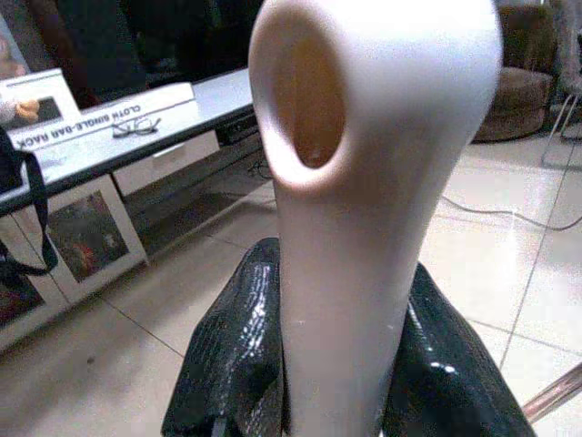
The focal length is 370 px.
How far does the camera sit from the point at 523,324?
0.90 m

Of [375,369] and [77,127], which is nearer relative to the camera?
[375,369]

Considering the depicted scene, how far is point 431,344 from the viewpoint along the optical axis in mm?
57

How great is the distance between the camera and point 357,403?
0.207 feet

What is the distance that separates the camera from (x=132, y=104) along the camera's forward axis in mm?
1031

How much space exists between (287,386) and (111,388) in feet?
3.61

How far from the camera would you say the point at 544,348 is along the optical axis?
844 millimetres

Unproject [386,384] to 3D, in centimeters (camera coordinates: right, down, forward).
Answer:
(1.6, 2.9, 6.3)

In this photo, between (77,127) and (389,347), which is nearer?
(389,347)

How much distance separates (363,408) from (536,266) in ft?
3.91

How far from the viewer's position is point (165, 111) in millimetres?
1027

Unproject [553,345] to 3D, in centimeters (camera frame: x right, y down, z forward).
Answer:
(60.1, 29.2, 84.5)

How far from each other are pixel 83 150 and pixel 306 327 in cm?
89.9

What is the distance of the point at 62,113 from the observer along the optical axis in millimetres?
1207

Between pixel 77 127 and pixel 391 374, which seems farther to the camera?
pixel 77 127

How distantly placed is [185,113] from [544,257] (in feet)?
3.54

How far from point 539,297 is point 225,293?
1116mm

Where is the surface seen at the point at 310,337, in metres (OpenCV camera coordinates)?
(0.003, 0.019, 0.060)

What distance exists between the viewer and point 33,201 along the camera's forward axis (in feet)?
2.08

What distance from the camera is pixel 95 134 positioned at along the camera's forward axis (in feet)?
3.11
